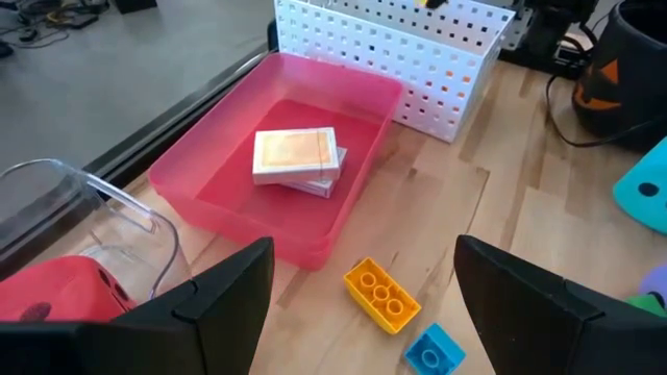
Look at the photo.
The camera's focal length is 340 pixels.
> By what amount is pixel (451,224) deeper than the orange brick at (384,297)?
0.070 m.
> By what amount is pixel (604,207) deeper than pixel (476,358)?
0.105 m.
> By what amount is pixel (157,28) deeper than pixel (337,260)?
2.221 m.
